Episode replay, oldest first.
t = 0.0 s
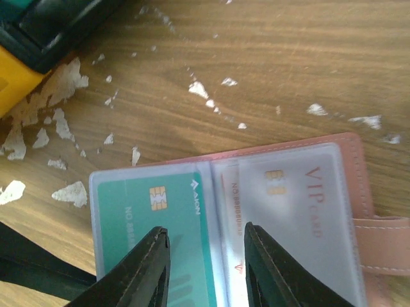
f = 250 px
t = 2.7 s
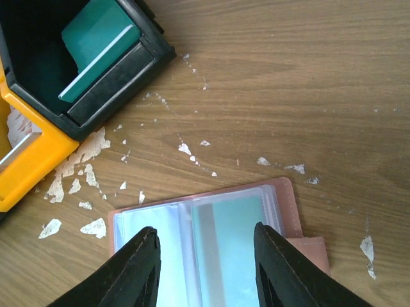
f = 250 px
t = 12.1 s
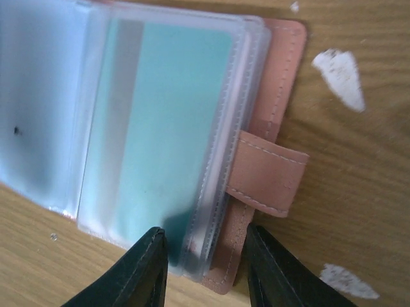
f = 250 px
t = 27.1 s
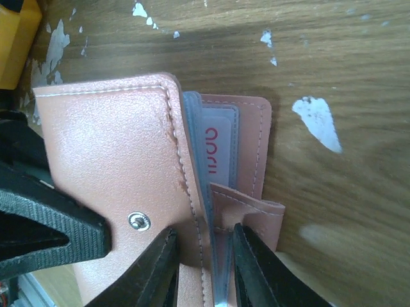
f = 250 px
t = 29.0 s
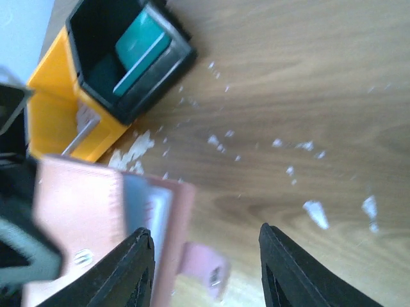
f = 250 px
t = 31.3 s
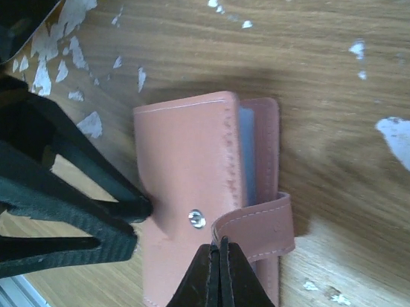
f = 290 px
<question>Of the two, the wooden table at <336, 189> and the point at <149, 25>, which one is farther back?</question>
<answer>the point at <149, 25></answer>
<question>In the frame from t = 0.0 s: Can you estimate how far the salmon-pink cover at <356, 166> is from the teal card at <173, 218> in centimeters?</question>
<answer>~8.9 centimetres</answer>
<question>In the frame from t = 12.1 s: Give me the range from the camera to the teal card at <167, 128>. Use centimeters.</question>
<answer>~8.8 centimetres</answer>
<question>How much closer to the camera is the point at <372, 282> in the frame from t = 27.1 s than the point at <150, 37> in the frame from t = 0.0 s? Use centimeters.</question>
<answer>8.2 centimetres</answer>
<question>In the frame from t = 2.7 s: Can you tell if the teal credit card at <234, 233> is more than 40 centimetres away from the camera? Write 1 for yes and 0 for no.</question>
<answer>0</answer>
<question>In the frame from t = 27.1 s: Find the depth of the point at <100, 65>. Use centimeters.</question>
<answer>~16.7 centimetres</answer>
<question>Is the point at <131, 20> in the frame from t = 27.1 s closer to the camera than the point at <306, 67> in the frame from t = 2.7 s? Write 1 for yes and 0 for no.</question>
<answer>1</answer>
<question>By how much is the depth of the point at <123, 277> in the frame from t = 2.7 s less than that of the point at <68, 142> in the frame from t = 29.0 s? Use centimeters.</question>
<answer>30.3 centimetres</answer>
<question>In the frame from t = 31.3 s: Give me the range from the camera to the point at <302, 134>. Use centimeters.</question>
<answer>~11.9 centimetres</answer>
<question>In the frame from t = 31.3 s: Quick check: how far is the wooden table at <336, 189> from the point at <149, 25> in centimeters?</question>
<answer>~13.2 centimetres</answer>
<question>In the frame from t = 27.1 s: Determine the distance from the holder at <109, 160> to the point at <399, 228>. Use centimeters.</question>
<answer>~9.3 centimetres</answer>
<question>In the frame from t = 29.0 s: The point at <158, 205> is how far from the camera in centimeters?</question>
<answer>~14.1 centimetres</answer>
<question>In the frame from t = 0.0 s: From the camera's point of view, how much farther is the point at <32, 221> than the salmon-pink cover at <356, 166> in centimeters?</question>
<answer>~7.6 centimetres</answer>
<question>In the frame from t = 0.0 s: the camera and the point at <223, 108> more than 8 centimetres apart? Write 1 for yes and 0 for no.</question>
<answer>1</answer>
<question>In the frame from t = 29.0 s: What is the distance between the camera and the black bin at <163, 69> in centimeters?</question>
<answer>~26.3 centimetres</answer>
